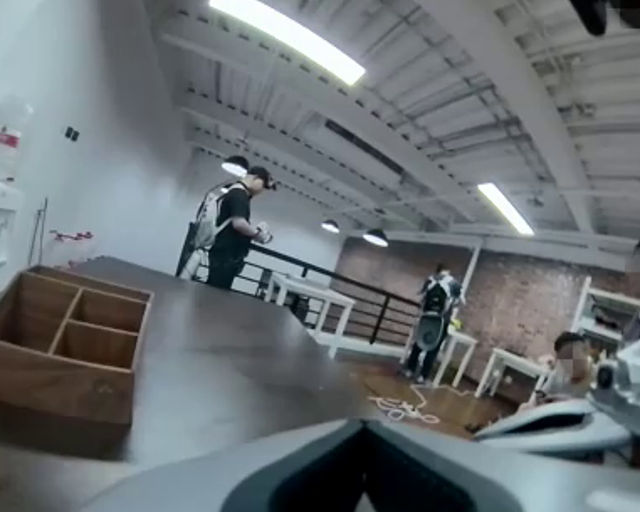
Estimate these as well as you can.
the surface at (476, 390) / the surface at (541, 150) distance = 3.35 metres
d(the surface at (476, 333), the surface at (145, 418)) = 4.67 metres
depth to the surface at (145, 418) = 0.25 metres
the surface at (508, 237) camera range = 3.76 metres
